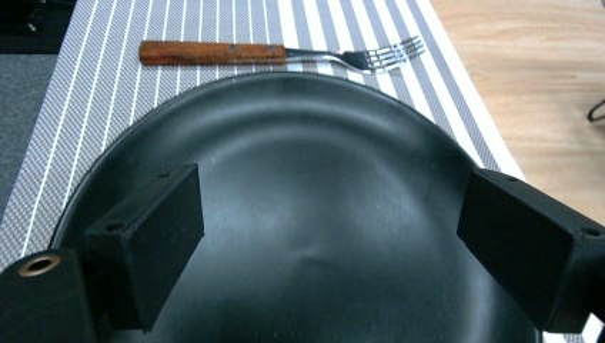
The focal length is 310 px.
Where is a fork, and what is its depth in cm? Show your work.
Location: (383, 59)
Opposite edges: (140, 58), (421, 53)
Span in pixels = sqrt((421 - 140)^2 + (58 - 53)^2) = 281 px
Physical span ≈ 21.4 cm
Distance = focal length * physical span / span in pixels = 310 * 21.4 / 281 = 23.6 cm
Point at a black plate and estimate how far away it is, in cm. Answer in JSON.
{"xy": [333, 260], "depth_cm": 15.8}
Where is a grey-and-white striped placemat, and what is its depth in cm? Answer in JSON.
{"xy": [103, 92], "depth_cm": 19.4}
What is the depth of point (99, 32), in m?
0.218
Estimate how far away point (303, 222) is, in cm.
16.6
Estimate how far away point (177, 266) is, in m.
0.081
